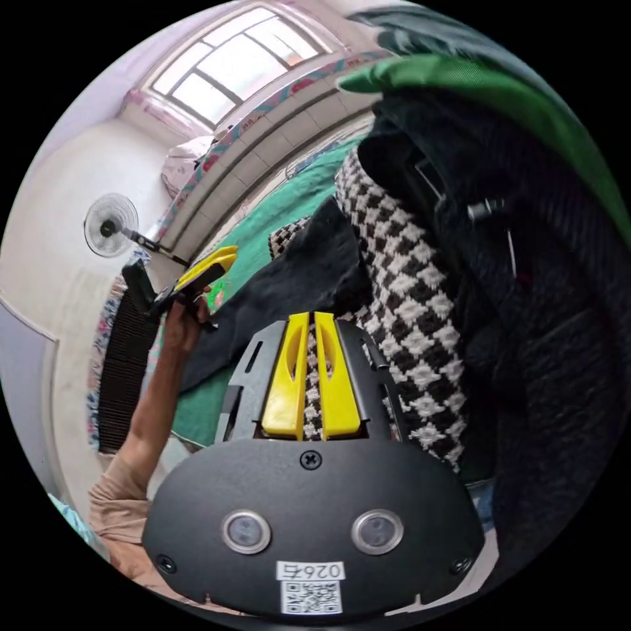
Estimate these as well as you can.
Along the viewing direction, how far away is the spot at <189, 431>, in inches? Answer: ~18.9in
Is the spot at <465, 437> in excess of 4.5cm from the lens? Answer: Yes
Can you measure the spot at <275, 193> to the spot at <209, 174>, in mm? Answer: ~1129mm
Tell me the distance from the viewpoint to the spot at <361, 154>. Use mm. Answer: ~143mm
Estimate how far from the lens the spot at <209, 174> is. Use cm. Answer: ~108.4cm
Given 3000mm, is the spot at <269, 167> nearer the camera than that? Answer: Yes
